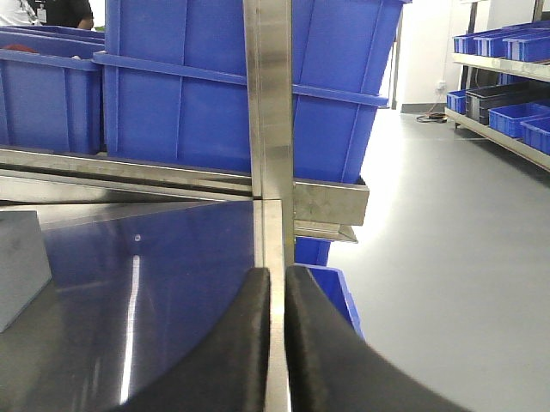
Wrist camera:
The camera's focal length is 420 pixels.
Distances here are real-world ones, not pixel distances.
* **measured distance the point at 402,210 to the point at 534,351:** 1.23 m
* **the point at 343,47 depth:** 0.67 m
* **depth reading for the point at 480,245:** 2.12 m
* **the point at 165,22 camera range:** 0.66 m
